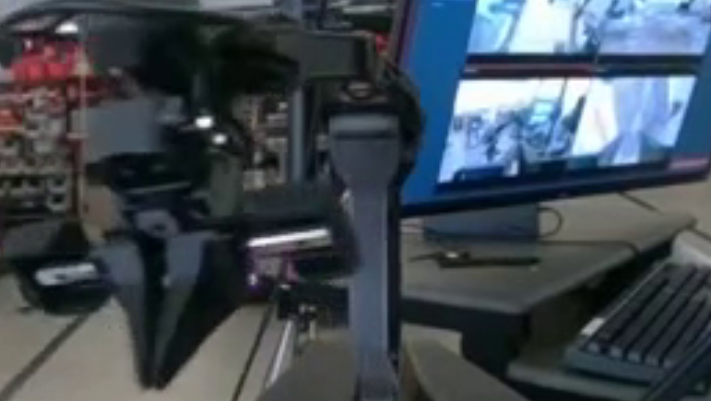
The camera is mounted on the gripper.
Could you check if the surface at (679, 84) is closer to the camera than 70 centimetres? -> No.
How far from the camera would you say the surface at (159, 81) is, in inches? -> 16.3 inches.
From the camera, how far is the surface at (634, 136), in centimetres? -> 107.8 centimetres.
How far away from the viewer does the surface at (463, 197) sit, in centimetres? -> 96.1 centimetres.
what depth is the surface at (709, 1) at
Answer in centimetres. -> 107.4 centimetres.
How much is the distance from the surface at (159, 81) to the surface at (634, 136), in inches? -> 30.9 inches.
